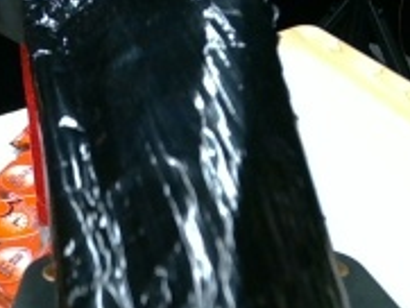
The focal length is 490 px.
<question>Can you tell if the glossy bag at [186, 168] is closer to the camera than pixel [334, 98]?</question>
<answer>Yes</answer>
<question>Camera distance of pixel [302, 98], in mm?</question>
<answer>Approximately 555 mm.</answer>
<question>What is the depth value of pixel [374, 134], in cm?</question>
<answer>The depth is 50.5 cm.</answer>
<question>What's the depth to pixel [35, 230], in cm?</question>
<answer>Somewhere near 39.4 cm.</answer>
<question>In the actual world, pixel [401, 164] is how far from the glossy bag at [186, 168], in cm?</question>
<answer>Estimated: 44.7 cm.</answer>
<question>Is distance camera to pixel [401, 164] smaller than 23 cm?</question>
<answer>No</answer>
